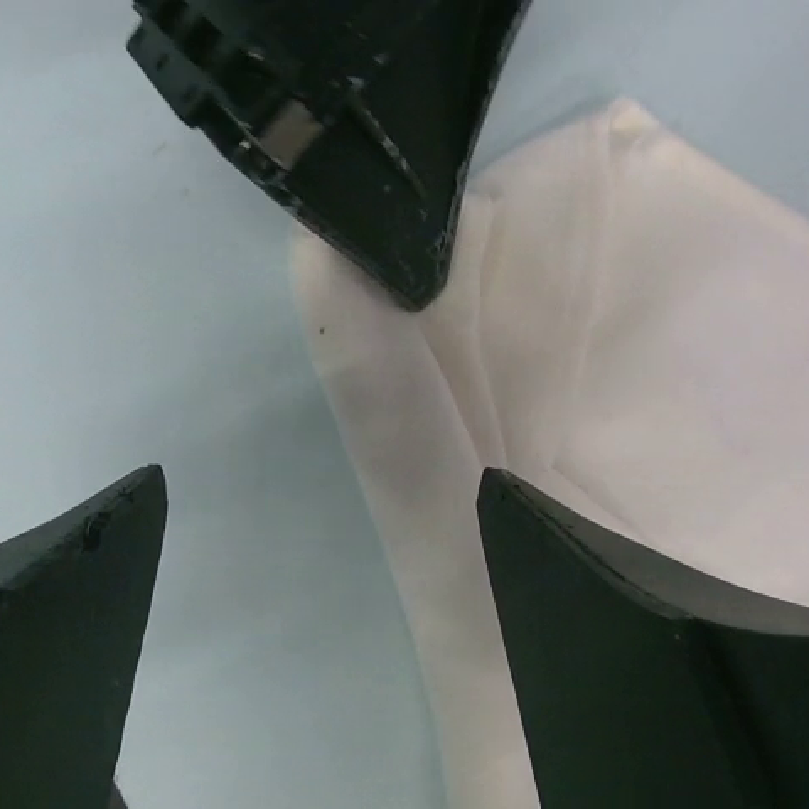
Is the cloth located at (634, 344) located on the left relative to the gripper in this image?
no

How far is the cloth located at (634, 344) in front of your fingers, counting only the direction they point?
65 millimeters

